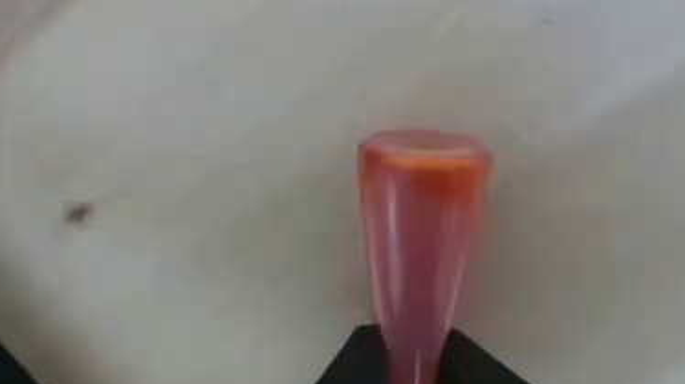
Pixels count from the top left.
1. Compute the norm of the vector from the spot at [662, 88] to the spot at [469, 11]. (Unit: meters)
~0.035 m
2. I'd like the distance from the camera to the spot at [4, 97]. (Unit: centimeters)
~12.2 cm
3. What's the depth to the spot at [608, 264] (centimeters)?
~10.7 cm
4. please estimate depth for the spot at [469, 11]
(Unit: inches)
~4.0 in
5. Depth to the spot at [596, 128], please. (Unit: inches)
~4.0 in
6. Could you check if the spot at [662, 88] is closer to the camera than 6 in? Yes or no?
Yes
